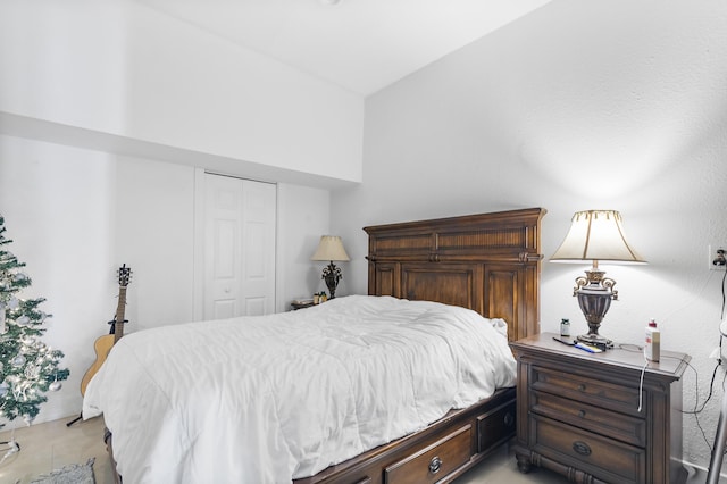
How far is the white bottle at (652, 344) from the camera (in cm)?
174.4
